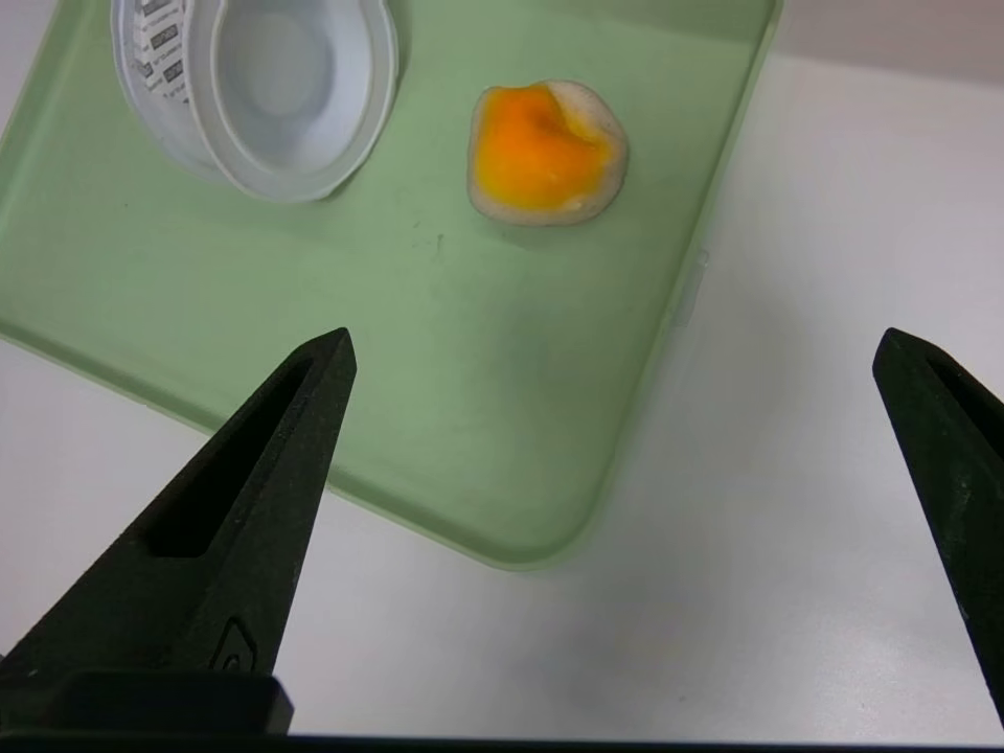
[request] Someone wants to drag the tray near (155, 278) to the orange-and-white bun near (545, 139). Do they drag it right or left in the picture?
[A] left
[B] right
[reply] B
[request] Is the orange-and-white bun near (545, 139) narrow enough to fit between gripper fingers opened all the way to 2 cm?
[A] Yes
[B] No
[reply] B
[request] To put the tray near (155, 278) at the orange-and-white bun near (545, 139), which way in the frame must it move? Pick up or down.
[A] down
[B] up
[reply] B
